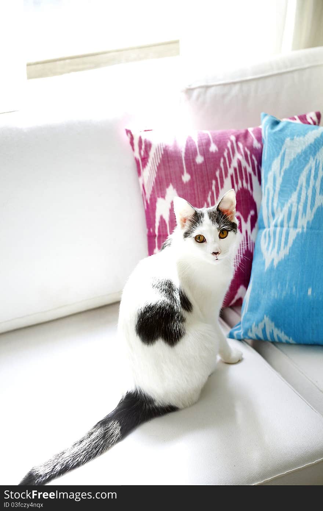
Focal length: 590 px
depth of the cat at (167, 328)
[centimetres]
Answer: About 87.2 cm
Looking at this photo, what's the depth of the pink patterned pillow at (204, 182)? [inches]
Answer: About 40.4 in
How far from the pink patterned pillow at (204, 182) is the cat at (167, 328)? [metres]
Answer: About 0.288 m
